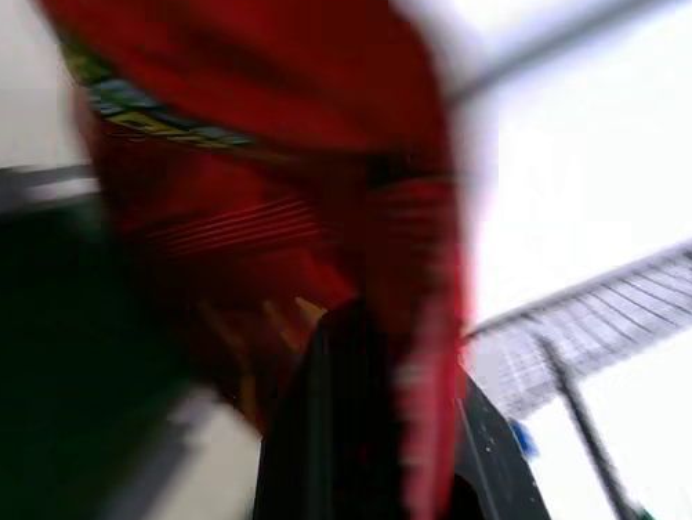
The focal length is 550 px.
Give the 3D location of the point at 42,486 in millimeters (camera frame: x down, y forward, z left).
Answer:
(59, 135, 79)

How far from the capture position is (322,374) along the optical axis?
7.9 cm

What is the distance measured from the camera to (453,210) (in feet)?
0.286

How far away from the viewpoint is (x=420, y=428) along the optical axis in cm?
7.2

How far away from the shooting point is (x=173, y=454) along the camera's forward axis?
15.3 cm

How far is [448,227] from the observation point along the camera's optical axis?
8.6 centimetres

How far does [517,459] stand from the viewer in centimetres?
6.9

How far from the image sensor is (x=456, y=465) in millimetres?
68

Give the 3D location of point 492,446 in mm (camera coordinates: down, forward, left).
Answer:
(24, 70, -19)

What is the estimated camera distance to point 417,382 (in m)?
0.075

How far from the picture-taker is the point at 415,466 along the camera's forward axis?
7.0 cm

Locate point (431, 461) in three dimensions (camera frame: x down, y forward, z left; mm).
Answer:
(26, 69, -11)

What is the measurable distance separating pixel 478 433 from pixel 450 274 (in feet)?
0.077
